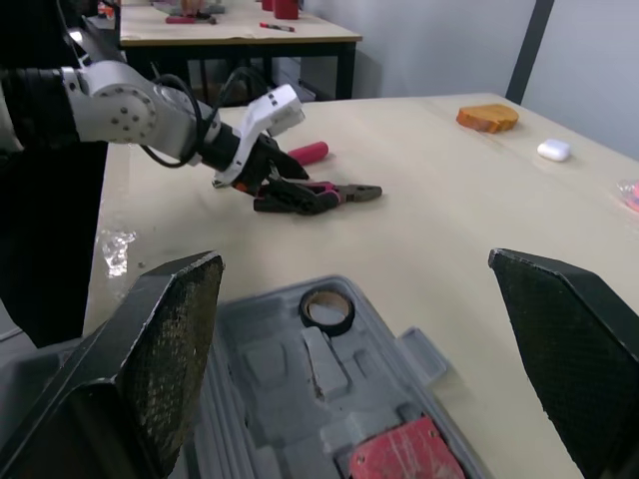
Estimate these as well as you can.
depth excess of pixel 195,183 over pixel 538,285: 397 mm
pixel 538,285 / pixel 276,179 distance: 352 mm
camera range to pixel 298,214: 432 mm
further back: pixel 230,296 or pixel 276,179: Pixel 276,179
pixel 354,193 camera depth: 442 mm
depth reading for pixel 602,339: 63 mm
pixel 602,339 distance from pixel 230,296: 293 mm
